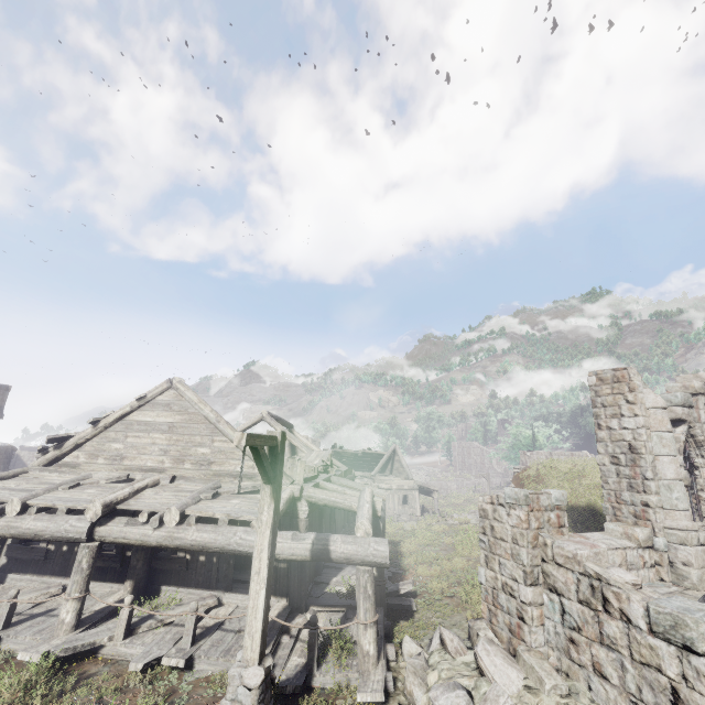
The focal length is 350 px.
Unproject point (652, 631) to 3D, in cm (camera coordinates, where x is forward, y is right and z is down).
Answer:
(522, 445, 414)

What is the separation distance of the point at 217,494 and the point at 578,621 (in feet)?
28.3

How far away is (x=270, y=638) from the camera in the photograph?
26.1ft

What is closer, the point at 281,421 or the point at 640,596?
the point at 640,596

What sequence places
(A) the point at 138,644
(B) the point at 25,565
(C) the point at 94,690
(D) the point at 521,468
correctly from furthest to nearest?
(D) the point at 521,468 → (B) the point at 25,565 → (A) the point at 138,644 → (C) the point at 94,690

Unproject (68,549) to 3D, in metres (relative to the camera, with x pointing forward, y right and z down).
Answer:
(10.35, -8.33, 5.77)

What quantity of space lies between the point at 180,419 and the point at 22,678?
6.41 metres

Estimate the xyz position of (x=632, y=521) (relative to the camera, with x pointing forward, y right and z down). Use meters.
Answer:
(9.38, 7.46, 4.50)

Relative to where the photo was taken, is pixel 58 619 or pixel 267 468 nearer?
pixel 267 468

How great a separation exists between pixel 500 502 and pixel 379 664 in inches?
164

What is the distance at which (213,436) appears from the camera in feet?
37.1

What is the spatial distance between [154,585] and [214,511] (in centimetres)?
367

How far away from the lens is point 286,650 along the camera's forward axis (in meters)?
7.83

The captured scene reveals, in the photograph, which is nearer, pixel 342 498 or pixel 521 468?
pixel 342 498

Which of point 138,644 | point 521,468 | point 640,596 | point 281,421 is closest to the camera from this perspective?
point 640,596

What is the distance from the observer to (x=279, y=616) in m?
8.86

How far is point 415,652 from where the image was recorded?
7.93 metres

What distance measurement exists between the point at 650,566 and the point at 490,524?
4.64 metres

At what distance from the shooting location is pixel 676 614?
500 centimetres

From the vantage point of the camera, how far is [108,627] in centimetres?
793

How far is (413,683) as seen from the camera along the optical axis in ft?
22.4

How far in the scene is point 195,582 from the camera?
9.95 metres

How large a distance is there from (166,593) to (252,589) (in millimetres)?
6097
